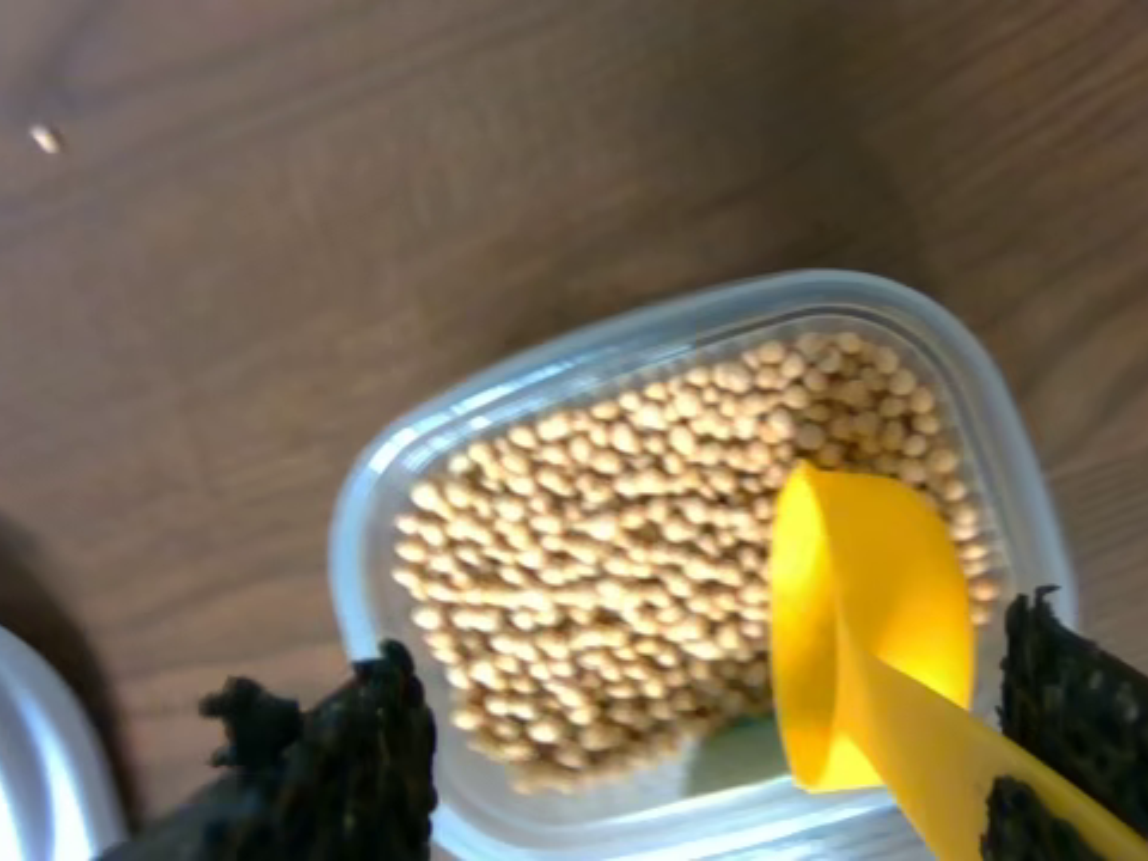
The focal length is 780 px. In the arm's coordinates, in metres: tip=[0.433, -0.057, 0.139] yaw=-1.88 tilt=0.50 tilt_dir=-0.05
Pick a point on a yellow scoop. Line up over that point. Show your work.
Yellow scoop: pixel (869, 584)
Where the gripper would land: (746, 585)
Offset right in the picture ≈ 0.027 m
Offset up in the picture ≈ 0.008 m
Picture right, in the arm's axes = (cos(yaw), sin(yaw)) = (cos(-1.88), sin(-1.88)) = (-0.304, -0.953)
Picture up, in the arm's axes = (-sin(yaw), cos(yaw)) = (0.953, -0.304)
Move = offset right × picture right + offset up × picture up = 0.027 × (-0.304, -0.953) + 0.008 × (0.953, -0.304) = (-0.001, -0.028) m
New position = tip + move = (0.433, -0.057) + (-0.001, -0.028) = (0.432, -0.085) m
Length of the move = √((-0.001)² + (-0.028)²) = 0.028 m
Lined up before the move (within 0.02 m)? 0.028 ≥ 0.02, so no
